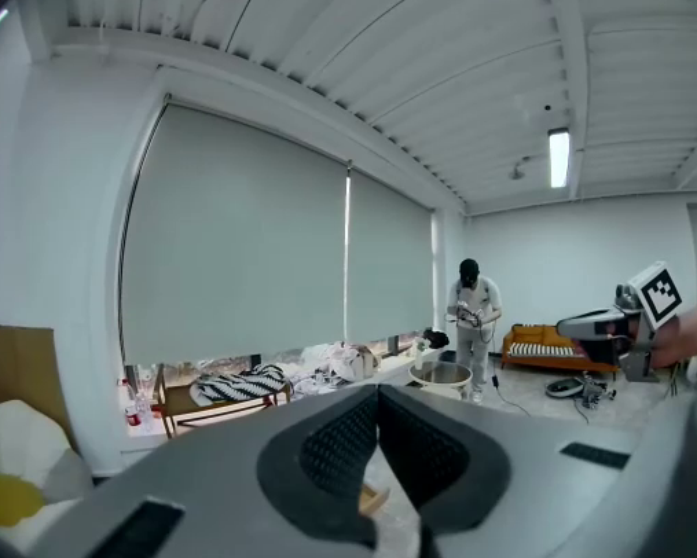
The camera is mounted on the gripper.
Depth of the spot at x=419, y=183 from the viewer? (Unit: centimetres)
I'd estimate 246.5 centimetres.
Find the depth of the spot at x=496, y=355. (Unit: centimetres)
Estimated at 292.8 centimetres.
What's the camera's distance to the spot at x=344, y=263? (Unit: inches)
About 77.7 inches from the camera.
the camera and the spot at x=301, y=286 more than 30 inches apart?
yes
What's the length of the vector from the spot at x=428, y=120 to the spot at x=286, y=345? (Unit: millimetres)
The distance is about 2423 millimetres.
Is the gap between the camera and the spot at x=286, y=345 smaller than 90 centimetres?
no
